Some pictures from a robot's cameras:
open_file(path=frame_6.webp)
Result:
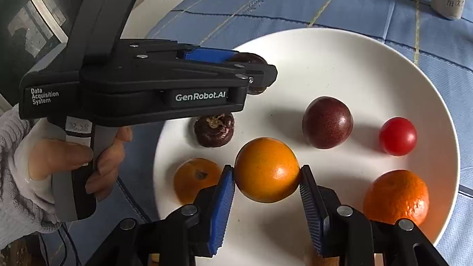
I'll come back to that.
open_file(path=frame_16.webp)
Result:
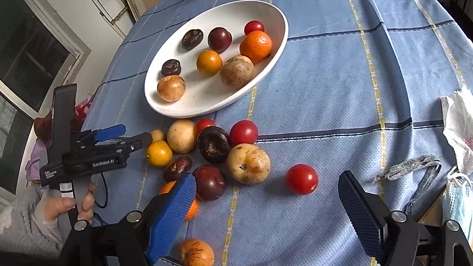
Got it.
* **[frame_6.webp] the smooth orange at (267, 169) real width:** 4 centimetres
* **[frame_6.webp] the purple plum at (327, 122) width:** 4 centimetres
